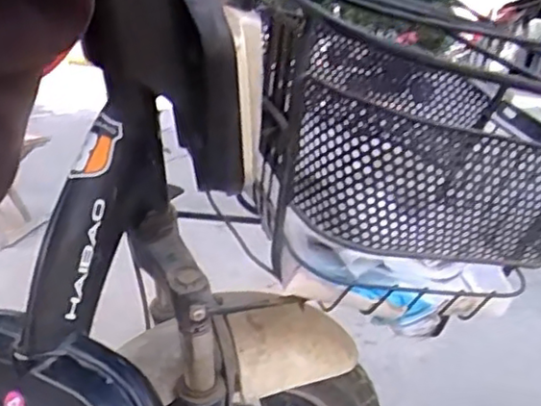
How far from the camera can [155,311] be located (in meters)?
0.688

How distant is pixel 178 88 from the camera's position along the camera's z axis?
18.66 inches

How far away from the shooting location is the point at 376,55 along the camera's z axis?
416mm

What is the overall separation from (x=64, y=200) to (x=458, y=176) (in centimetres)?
28.0

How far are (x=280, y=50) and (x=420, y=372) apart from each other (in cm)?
107.0

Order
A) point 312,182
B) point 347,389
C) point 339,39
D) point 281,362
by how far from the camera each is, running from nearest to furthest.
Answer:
point 339,39
point 312,182
point 281,362
point 347,389

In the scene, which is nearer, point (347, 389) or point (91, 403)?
point (91, 403)

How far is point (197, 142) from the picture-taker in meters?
0.498

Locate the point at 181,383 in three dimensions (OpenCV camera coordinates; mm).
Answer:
(-81, 163, 589)

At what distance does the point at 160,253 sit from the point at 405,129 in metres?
0.228

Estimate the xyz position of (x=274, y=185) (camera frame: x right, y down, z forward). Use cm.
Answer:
(0.3, -1.5, 57.0)

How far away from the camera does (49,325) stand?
0.473m

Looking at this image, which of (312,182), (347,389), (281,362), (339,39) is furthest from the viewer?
(347,389)

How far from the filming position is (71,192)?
0.479m

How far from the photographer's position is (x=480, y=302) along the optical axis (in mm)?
568

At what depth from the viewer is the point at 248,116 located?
1.615 ft

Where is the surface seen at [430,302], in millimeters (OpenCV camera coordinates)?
(138, 86, 575)

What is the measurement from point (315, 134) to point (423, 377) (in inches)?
42.88

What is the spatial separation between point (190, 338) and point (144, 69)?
0.738ft

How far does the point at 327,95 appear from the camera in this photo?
459 mm

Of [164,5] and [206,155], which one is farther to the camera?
[206,155]

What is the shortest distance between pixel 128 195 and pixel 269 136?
12.6 centimetres
